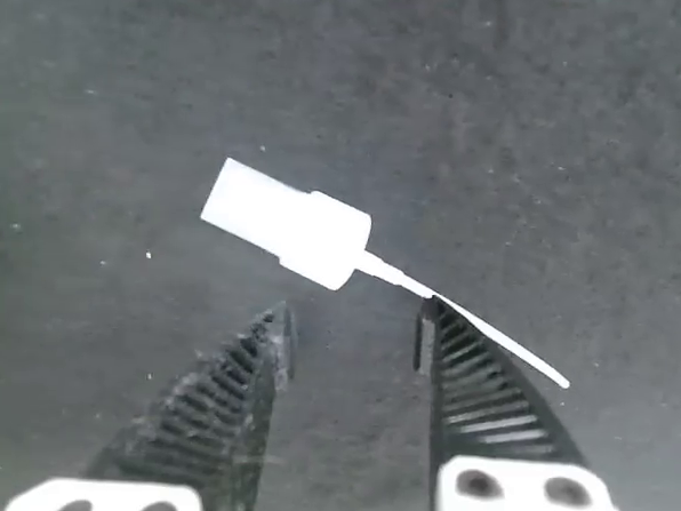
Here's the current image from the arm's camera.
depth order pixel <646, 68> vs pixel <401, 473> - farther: Pixel <401, 473>
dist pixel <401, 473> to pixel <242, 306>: 3.7 inches
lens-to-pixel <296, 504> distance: 8.0 inches
